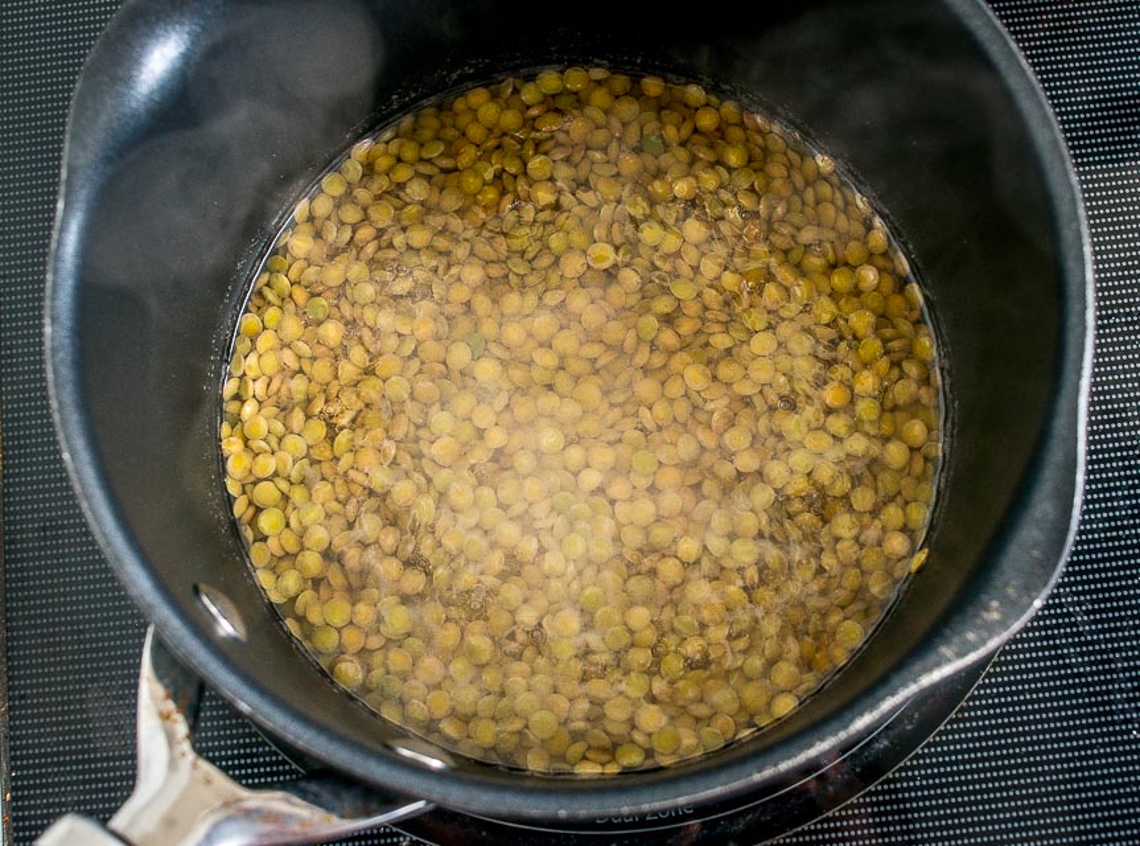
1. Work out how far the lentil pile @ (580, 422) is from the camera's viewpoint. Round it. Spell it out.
thirty-two centimetres
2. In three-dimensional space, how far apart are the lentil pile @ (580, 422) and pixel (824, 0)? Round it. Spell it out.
ten centimetres
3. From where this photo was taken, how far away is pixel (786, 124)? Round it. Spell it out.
thirty-four centimetres
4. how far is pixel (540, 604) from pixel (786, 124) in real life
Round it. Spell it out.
thirteen centimetres
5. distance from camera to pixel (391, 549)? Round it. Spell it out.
thirty-two centimetres
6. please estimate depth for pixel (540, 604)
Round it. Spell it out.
thirty-one centimetres
